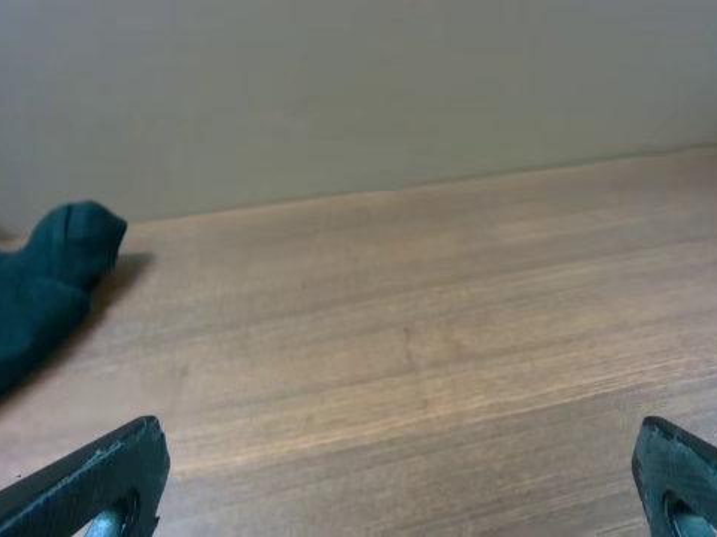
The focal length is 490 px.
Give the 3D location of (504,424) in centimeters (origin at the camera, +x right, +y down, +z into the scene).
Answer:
(8.9, 9.5, 28.8)

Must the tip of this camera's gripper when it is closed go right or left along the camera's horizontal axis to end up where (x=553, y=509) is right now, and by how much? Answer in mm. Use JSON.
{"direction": "right", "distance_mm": 93}

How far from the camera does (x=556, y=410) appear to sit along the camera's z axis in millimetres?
292

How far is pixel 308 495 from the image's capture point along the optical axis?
26.4cm

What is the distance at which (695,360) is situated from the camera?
1.030ft

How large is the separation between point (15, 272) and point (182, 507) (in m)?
0.269

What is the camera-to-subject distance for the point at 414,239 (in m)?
0.494

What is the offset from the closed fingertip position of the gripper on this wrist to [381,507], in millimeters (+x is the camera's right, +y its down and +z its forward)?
(4, 92, 158)

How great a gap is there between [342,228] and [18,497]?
1.534ft

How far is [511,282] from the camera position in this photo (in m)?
0.413

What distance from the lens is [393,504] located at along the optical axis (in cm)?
25.4

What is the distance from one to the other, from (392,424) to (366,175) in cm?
37.5

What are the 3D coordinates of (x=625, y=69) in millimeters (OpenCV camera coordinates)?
(328, -246, 565)

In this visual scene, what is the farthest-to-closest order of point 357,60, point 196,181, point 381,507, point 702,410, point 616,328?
point 196,181, point 357,60, point 616,328, point 702,410, point 381,507

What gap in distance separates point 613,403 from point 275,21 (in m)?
0.463

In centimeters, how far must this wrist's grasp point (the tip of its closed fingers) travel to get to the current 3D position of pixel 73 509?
5.3

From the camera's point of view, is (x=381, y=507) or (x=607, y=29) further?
(x=607, y=29)

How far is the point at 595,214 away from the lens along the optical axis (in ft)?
1.656

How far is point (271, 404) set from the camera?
0.323 m

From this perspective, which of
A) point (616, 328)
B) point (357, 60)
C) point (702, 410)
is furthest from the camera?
point (357, 60)

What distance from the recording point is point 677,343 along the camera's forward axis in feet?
1.081

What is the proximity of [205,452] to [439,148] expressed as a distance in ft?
1.449

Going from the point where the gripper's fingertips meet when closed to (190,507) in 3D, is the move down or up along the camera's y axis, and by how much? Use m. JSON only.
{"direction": "down", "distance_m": 0.095}

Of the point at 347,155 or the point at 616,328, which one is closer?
the point at 616,328

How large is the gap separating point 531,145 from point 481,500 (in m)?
0.485

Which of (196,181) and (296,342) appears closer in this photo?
(296,342)

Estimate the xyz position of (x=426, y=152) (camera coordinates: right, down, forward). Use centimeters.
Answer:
(8.5, -14.4, 59.9)
